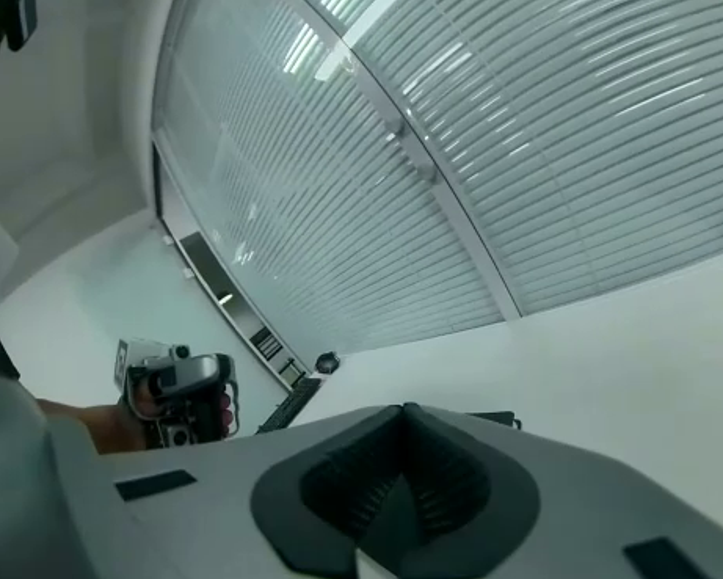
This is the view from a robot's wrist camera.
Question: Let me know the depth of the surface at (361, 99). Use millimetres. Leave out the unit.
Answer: 404

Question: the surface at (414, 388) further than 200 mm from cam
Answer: yes

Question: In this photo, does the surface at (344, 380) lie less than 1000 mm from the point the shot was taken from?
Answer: yes

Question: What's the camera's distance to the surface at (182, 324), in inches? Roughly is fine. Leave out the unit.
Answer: 69

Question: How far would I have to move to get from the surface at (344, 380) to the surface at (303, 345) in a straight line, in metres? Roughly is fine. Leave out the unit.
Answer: 0.50

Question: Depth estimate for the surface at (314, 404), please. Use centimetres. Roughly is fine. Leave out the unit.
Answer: 67

